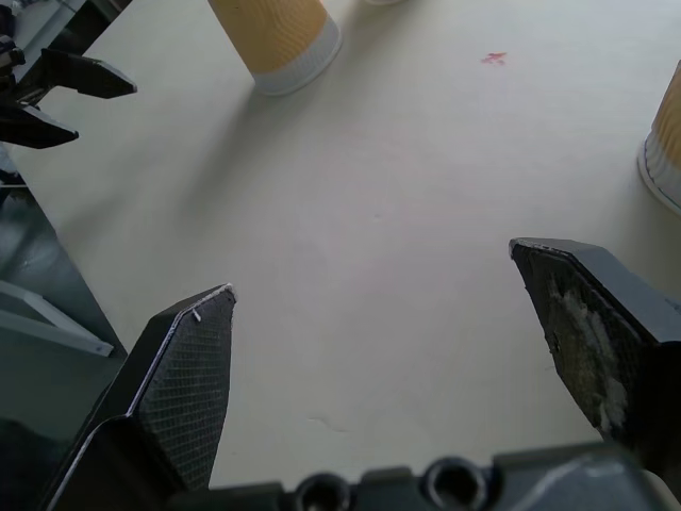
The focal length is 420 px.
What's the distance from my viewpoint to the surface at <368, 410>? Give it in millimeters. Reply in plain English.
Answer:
From the lens, the surface at <368, 410> is about 170 millimeters away.
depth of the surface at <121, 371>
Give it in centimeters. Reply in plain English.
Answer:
Looking through the camera, the surface at <121, 371> is about 6.6 centimeters away.
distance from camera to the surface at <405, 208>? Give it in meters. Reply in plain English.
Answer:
From where the picture was taken, the surface at <405, 208> is about 0.211 meters away.
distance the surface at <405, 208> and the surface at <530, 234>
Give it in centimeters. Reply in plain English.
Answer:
The 3D distance between the surface at <405, 208> and the surface at <530, 234> comes to 5.9 centimeters.
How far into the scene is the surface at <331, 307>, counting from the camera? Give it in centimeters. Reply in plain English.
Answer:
Measured from the camera, the surface at <331, 307> is 20.0 centimeters away.
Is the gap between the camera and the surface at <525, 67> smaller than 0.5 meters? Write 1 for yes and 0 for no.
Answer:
1
